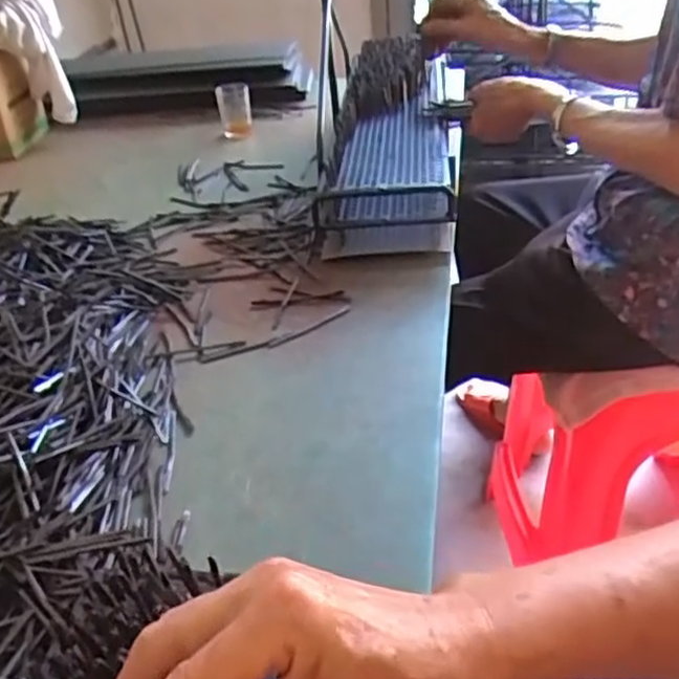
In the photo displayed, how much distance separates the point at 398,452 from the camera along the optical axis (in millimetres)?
568

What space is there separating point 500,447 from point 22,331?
80.6 cm

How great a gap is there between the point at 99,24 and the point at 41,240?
1746mm

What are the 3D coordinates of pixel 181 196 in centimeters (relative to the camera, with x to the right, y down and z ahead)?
(-23.0, -20.9, 107.4)

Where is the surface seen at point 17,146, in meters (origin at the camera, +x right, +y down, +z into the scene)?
(-0.583, -0.350, 1.315)

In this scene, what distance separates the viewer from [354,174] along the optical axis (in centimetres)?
92.7

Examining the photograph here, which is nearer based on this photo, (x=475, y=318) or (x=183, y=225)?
(x=475, y=318)

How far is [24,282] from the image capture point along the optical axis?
80.4 cm

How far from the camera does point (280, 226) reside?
0.924 metres

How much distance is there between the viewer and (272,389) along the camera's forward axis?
25.75 inches

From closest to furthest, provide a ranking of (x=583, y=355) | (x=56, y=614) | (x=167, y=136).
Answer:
(x=56, y=614) < (x=583, y=355) < (x=167, y=136)

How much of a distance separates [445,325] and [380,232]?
0.510ft

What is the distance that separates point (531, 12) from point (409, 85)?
5.944 ft

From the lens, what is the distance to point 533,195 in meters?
1.207

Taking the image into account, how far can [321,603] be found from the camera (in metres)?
0.237

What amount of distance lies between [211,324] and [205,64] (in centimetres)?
82.4

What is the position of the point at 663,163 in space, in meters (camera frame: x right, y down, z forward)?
(0.307, -0.167, 0.725)

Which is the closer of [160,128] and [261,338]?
[261,338]

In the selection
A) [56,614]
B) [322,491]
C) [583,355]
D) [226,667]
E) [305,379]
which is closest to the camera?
[226,667]

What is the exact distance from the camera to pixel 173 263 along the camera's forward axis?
2.882ft

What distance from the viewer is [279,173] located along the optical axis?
1.099 m

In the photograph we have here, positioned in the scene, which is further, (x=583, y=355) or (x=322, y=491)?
(x=583, y=355)

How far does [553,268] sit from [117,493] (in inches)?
21.84
